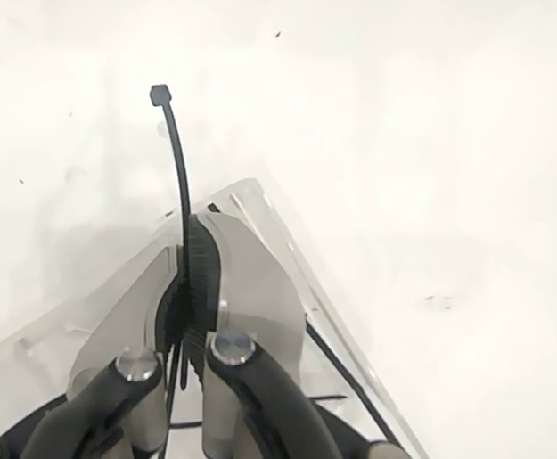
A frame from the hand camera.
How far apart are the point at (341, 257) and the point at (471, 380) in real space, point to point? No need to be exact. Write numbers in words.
Three inches.

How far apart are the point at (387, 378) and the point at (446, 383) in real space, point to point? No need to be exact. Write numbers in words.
One inch.

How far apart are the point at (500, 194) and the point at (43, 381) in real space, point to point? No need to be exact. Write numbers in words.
Seven inches.

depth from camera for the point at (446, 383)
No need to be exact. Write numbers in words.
Seven inches.

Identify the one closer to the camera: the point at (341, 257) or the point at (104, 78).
The point at (104, 78).

